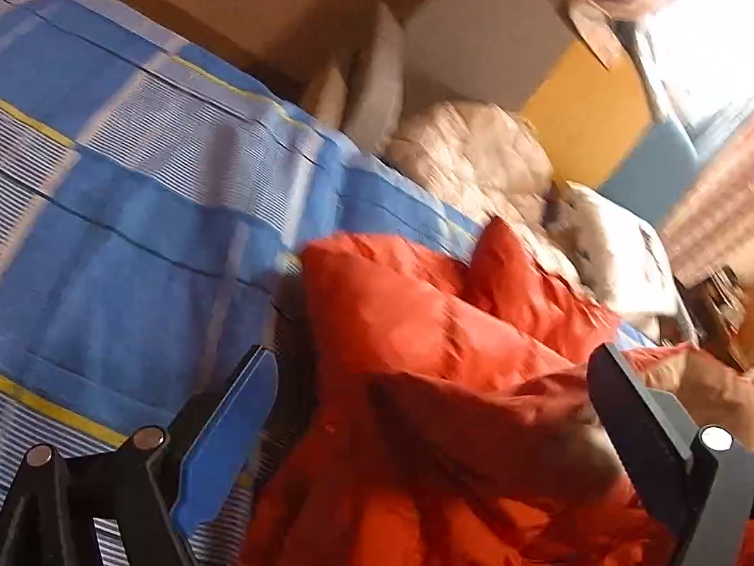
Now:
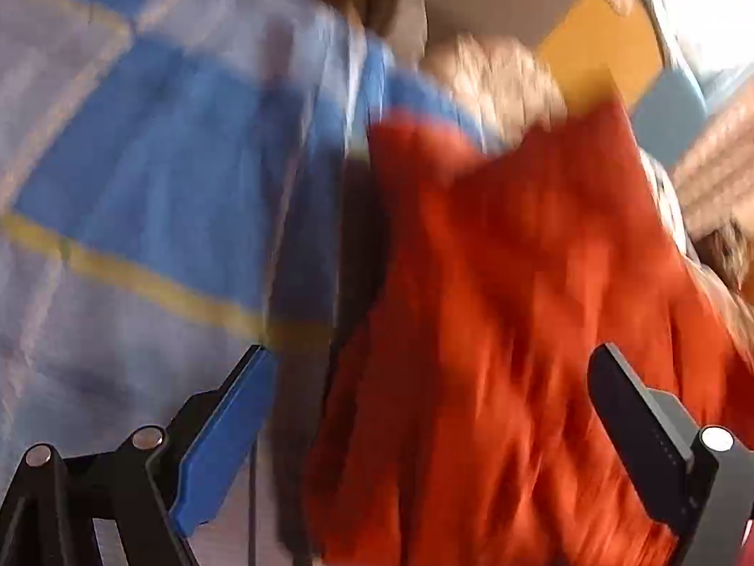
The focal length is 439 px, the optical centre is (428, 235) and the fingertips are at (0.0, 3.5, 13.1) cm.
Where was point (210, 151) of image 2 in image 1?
[147, 279]
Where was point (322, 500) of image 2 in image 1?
out of view
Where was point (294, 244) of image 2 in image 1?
[223, 376]
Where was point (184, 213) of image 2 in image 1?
[120, 351]
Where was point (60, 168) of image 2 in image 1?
[12, 303]
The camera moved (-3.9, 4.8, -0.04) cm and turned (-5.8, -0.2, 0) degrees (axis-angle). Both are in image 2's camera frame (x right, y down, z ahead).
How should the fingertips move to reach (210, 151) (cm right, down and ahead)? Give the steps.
Match in image 1: (147, 279)
Lens distortion: too large to triangulate
Depth: about 19.9 cm
Right of the camera: about -11.0 cm
Down from the camera: about -4.3 cm
Offset = (right, down, depth) - fingertips = (-11.0, -4.3, 19.9) - (0.0, 3.5, 13.1) = (-11.0, -7.8, 6.8) cm
If I closed now, would that point be between the fingertips? no
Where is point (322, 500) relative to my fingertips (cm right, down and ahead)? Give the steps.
Match in image 1: out of view, so can't triangulate
Depth: about 13.6 cm
Right of the camera: about -3.9 cm
Down from the camera: about 9.7 cm
Offset = (right, down, depth) - fingertips = (-3.9, 9.7, 13.6) - (0.0, 3.5, 13.1) = (-3.9, 6.2, 0.5) cm
If I closed now, would that point be between the fingertips? no
